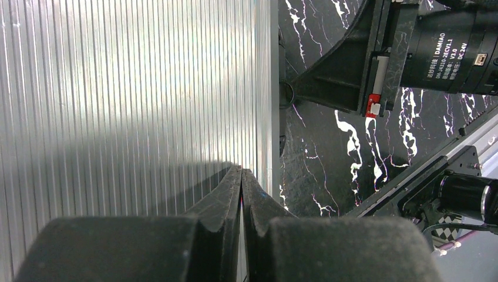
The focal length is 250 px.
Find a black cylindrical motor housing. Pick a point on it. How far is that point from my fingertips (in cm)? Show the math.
Where the fingertips would meet: at (240, 173), depth ≈ 14.9 cm
Black cylindrical motor housing: at (465, 192), depth ≈ 35.1 cm
Ahead = object depth - fingertip depth = 35.1 - 14.9 = 20.2 cm
Right of the fingertips ≈ 31.3 cm
Down from the fingertips ≈ 5.1 cm
Distance = √(ahead² + right² + down²) = √(20.2² + 31.3² + 5.1²) = 37.6 cm
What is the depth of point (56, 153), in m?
0.113
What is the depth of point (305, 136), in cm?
28.9
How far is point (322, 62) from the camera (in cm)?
22.1
